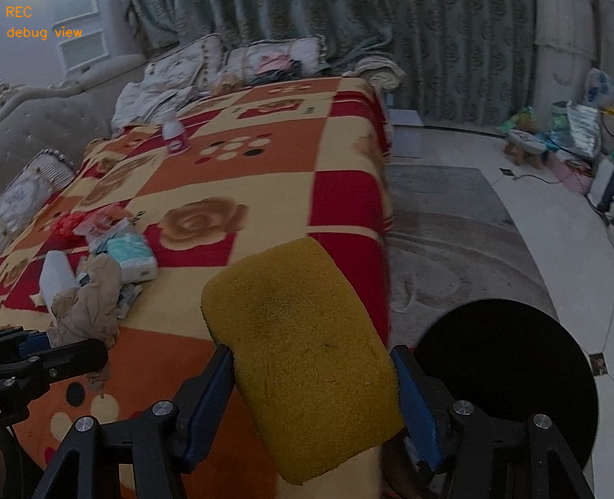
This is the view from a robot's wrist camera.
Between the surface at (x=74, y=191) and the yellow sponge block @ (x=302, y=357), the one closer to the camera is the yellow sponge block @ (x=302, y=357).
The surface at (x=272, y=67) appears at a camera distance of 124.0 centimetres.
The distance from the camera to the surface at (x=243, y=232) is 31.5 centimetres.
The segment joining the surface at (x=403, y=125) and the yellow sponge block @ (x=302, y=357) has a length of 145.4 centimetres.
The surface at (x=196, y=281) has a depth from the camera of 27.0 centimetres.
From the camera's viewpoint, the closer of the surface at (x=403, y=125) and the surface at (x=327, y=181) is the surface at (x=327, y=181).
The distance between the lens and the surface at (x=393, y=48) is 145.7 centimetres.
